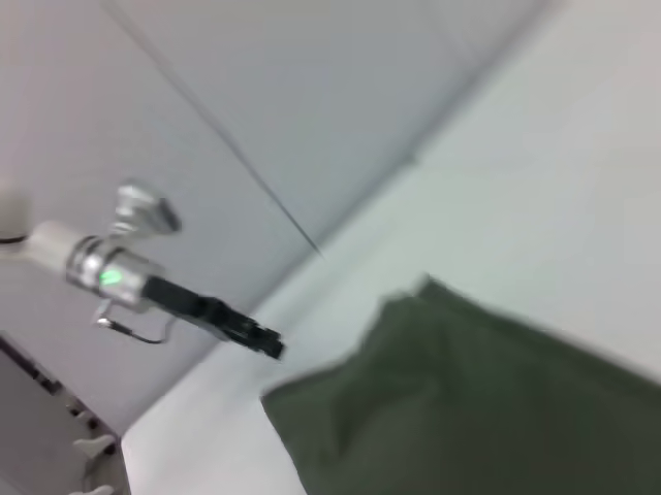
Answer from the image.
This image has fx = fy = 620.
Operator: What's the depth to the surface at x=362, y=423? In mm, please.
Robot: 541 millimeters
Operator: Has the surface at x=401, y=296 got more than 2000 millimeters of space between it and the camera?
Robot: Nope
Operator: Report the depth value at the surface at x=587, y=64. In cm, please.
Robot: 74.5 centimeters
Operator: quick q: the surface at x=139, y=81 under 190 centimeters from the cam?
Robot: Yep
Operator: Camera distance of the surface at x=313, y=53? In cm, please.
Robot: 96.0 centimeters
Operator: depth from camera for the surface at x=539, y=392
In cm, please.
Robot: 44.6 centimeters
